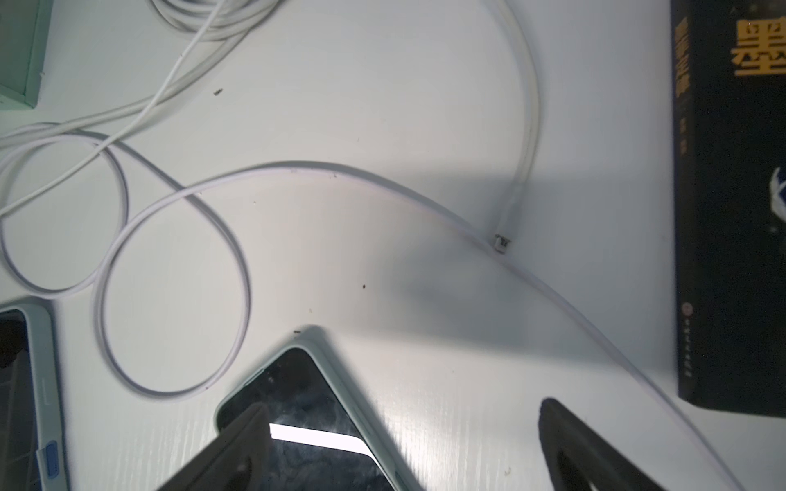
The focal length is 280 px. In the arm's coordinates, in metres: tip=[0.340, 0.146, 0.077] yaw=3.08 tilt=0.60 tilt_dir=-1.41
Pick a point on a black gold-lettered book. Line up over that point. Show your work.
Black gold-lettered book: pixel (721, 367)
Going straight down, the gripper lands at: (413, 361)
Error right in the picture ~ 0.148 m
Error up in the picture ~ 0.005 m, ignoring height (the point only appears below the landing spot because of the viewpoint)
Picture right, in the arm's axes = (cos(yaw), sin(yaw)) = (cos(3.08), sin(3.08)) = (-0.998, 0.062)
Picture up, in the arm's axes = (-sin(yaw), cos(yaw)) = (-0.062, -0.998)
Move = error right * picture right + error up * picture up = 0.148 * (-0.998, 0.062) + 0.005 * (-0.062, -0.998) = (-0.148, 0.004) m
Target = tip + move = (0.340, 0.146) + (-0.148, 0.004) = (0.192, 0.150) m
Distance to move = sqrt((-0.148)**2 + 0.004**2) = 0.148 m
Lined up before moving (within 0.02 m)? 0.148 >= 0.02, so no
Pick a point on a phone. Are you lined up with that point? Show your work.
Phone: pixel (334, 449)
Going straight down, the gripper lands at: (413, 361)
Error right in the picture ~ -0.044 m
Error up in the picture ~ -0.045 m
Picture right, in the arm's axes = (cos(yaw), sin(yaw)) = (cos(3.08), sin(3.08)) = (-0.998, 0.062)
Picture up, in the arm's axes = (-sin(yaw), cos(yaw)) = (-0.062, -0.998)
Move = error right * picture right + error up * picture up = -0.044 * (-0.998, 0.062) + (-0.045) * (-0.062, -0.998) = (0.047, 0.042) m
Target = tip + move = (0.340, 0.146) + (0.047, 0.042) = (0.387, 0.188) m
Distance to move = sqrt(0.047**2 + 0.042**2) = 0.063 m
Lined up (within 0.02 m)? 0.063 >= 0.02, so no
